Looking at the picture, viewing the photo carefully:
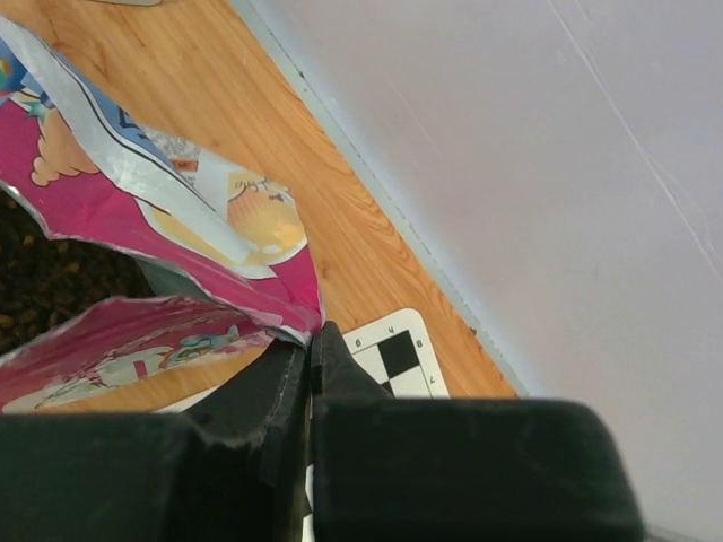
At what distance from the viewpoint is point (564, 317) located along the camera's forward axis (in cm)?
43.4

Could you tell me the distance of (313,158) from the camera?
0.463m

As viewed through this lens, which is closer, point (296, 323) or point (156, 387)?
point (296, 323)

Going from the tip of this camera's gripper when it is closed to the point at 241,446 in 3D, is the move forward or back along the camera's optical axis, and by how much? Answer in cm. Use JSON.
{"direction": "back", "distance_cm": 10.2}

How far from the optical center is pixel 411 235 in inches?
19.87

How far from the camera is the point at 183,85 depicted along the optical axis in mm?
416

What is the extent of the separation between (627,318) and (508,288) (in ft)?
0.338

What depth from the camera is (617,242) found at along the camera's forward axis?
35.1 centimetres

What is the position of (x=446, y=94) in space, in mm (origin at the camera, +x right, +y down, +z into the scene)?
(65, -135, 372)

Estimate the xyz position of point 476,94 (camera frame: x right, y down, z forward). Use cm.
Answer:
(8.3, -12.8, 35.4)

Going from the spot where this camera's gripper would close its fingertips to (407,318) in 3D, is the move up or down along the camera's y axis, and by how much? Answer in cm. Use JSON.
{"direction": "down", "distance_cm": 3.0}

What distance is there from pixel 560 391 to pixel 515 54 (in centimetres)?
33.7

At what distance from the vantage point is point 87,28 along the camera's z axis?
38.6 cm

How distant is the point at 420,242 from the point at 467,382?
0.152 m

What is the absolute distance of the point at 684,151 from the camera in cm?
28.5

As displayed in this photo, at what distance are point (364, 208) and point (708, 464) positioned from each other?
37.1 cm

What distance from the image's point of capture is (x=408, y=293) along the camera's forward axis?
489mm

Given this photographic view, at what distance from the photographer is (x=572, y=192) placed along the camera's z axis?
0.351 meters

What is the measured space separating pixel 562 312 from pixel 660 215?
5.30 inches

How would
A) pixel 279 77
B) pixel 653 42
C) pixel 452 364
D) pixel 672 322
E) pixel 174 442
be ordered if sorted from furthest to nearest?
pixel 452 364 → pixel 279 77 → pixel 672 322 → pixel 653 42 → pixel 174 442

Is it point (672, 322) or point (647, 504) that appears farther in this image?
point (647, 504)

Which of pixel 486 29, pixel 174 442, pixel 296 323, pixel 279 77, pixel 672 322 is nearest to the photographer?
pixel 174 442

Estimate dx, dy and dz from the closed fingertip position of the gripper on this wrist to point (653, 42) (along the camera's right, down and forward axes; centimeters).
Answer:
(16.8, -13.8, 11.3)

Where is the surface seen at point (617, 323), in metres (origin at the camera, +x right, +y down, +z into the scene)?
(0.203, 0.042, 0.396)

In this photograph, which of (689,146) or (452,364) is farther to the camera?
(452,364)

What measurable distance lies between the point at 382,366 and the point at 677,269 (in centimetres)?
24.9

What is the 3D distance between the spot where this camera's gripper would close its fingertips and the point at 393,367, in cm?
33.2
